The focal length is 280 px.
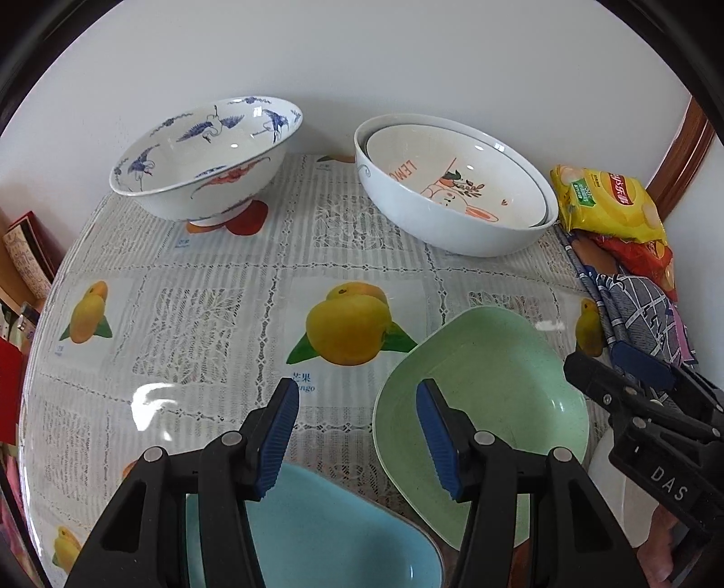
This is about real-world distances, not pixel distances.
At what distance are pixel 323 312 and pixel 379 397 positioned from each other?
0.237 feet

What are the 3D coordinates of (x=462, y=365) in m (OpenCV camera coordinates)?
(0.071, 0.034, 0.178)

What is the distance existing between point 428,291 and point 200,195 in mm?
181

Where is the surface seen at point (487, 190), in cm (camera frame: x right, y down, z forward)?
(14.5, -14.0, 26.5)

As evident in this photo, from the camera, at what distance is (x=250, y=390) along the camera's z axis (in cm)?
16.1

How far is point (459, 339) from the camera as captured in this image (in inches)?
6.88

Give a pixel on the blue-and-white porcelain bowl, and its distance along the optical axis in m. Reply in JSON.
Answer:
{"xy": [206, 158], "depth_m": 0.237}

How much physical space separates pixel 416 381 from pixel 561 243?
10.96 inches

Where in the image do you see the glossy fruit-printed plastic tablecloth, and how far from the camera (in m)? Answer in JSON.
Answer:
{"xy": [150, 403], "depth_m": 0.145}

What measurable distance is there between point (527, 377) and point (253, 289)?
8.58 inches

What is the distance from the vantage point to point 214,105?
210 millimetres

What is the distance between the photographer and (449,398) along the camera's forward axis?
0.550 feet

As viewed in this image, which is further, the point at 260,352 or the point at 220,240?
the point at 220,240

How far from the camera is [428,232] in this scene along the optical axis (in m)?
0.19

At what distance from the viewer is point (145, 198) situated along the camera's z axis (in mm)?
138

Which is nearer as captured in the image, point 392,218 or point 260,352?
point 260,352

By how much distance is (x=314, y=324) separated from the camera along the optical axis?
180mm

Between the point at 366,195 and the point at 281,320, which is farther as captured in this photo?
the point at 366,195

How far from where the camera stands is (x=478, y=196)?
0.26 meters
